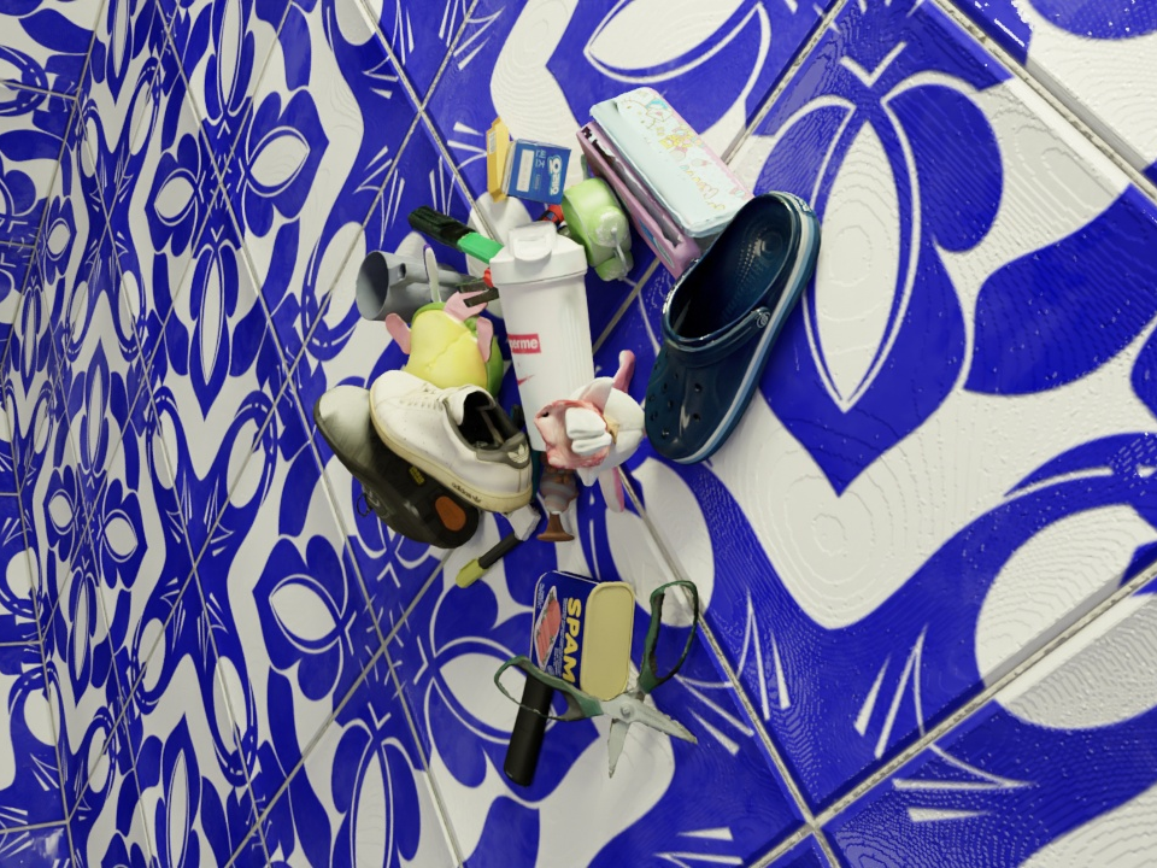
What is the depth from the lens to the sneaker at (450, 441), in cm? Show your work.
Edge pixels: (372, 382), (533, 491)
Physical size across the view ≈ 20.5 cm
Size in the image = √((533 - 372)² + (491 - 382)²) = 194 px
Focal length ≈ 1110 px
Depth = focal length · physical size / size in the image = 1110 · 20.5 / 194 = 117.3 cm
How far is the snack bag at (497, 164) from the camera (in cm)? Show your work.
Edge pixels: (499, 117), (498, 201)
Physical size across the view ≈ 9.7 cm
Size in the image = √((499 - 498)² + (201 - 117)²) = 84 px
Depth = focal length · physical size / size in the image = 1110 · 9.7 / 84 = 128.2 cm
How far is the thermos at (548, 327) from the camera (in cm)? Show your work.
Edge pixels: (528, 224), (570, 398)
Physical size across the view ≈ 17.7 cm
Size in the image = √((570 - 528)² + (398 - 224)²) = 179 px
Depth = focal length · physical size / size in the image = 1110 · 17.7 / 179 = 109.8 cm
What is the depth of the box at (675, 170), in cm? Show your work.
Edge pixels: (596, 103), (715, 239)
Physical size across the view ≈ 16.9 cm
Size in the image = √((715 - 596)² + (239 - 103)²) = 181 px
Depth = focal length · physical size / size in the image = 1110 · 16.9 / 181 = 103.6 cm
